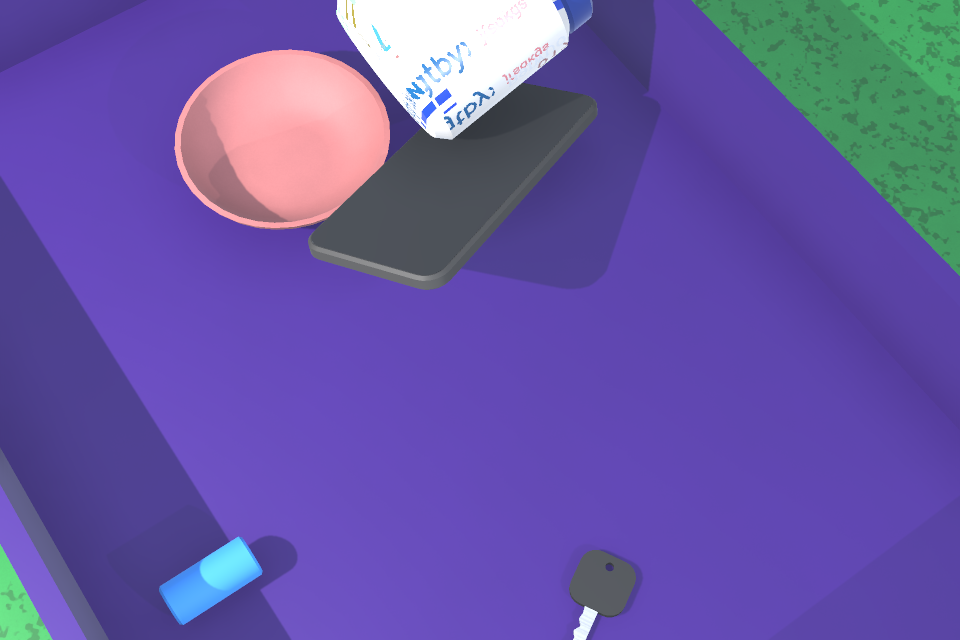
<question>What is the distance between the camera and the key at (600, 588)? I need it in millimetres.</question>
<answer>570 mm.</answer>
<question>How far does the camera sit from the point at (785, 602)? I need it in millimetres.</question>
<answer>571 mm.</answer>
<question>For this image, is the camera closer to the bowl at (281, 138) or not, when compared with the cylinder at (210, 580)? Yes or no?</question>
<answer>No.</answer>
<question>How far does the phone at (451, 189) lie from the point of view of this shot? I need it in millimetres.</question>
<answer>611 mm.</answer>
